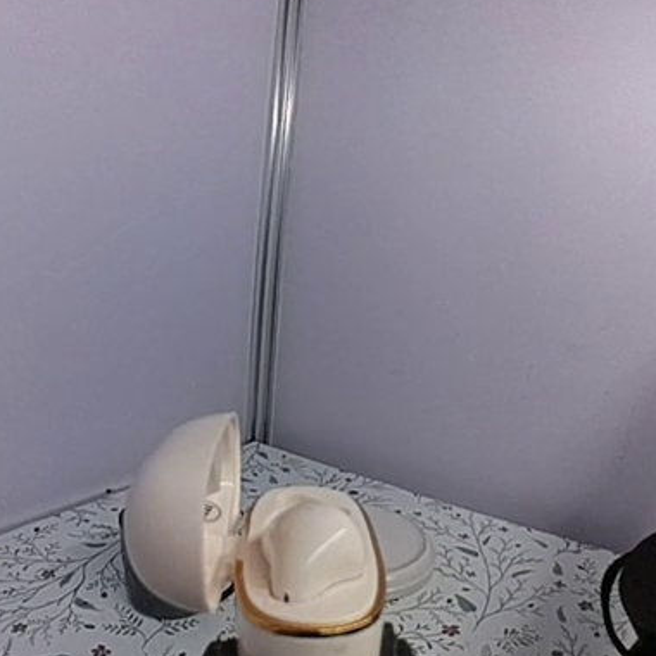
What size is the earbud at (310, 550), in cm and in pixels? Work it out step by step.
Real span ≈ 1.3 cm
Edges: (290, 508), (329, 589)
Apparent span = sqrt((329 - 290)^2 + (589 - 508)^2) = 90 px
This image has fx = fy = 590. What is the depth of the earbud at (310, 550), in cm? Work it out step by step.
Depth = focal length * real span / apparent span = 590 * 1.3 / 90 = 8.5 cm
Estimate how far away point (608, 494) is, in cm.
69.5
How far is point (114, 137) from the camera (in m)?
0.652
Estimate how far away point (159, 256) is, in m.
0.756
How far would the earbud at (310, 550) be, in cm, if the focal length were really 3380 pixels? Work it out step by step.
Depth = focal length * real span / apparent span = 3380 * 1.3 / 90 = 48.8 cm
